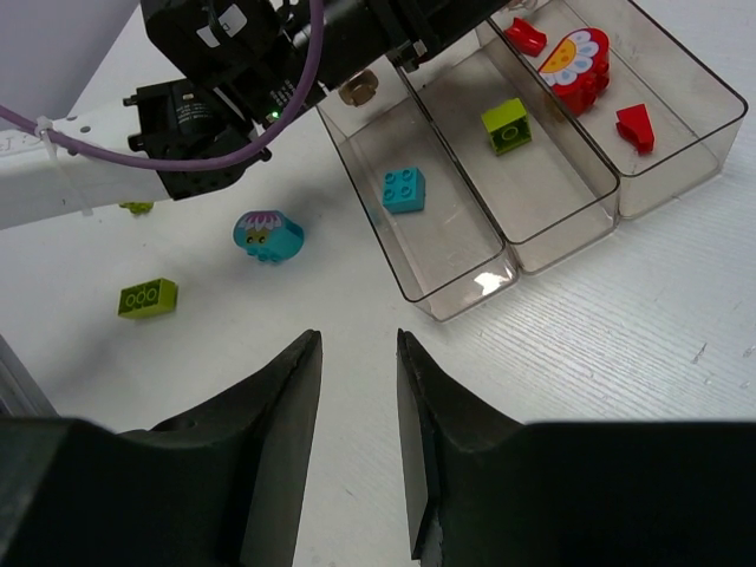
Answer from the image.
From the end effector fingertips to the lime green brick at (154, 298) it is 16.3 inches.
